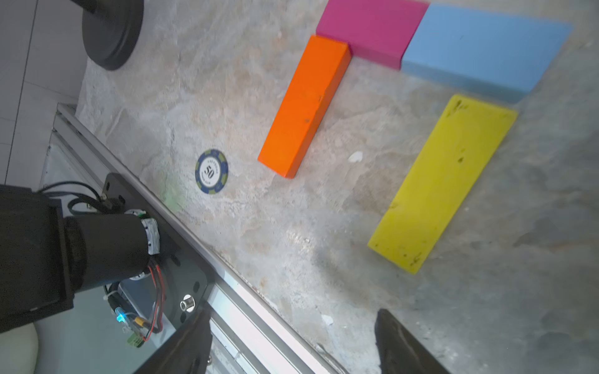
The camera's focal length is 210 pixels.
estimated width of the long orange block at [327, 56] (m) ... 0.031
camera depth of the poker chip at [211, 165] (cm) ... 20.1
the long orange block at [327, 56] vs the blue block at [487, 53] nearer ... blue block
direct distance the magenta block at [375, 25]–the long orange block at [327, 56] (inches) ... 1.2
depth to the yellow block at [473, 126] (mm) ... 107
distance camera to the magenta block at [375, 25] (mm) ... 126
